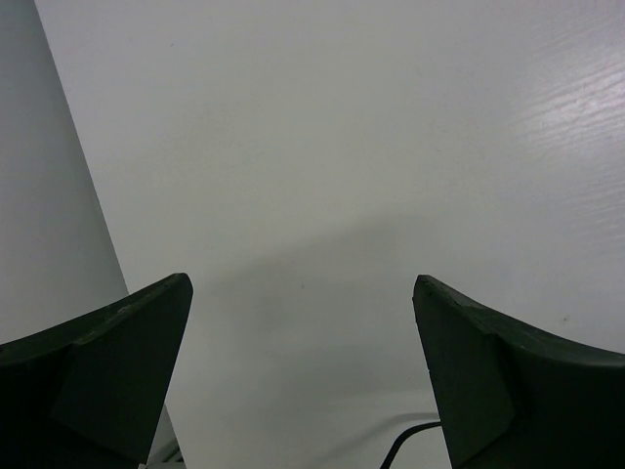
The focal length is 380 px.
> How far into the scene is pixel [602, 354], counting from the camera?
Approximately 70mm.
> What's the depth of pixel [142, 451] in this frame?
Approximately 110mm.
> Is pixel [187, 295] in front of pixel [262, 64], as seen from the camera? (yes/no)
Yes.
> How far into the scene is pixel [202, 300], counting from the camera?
Approximately 306mm.
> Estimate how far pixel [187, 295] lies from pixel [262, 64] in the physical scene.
Approximately 171mm.
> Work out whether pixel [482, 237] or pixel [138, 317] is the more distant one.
Pixel [482, 237].
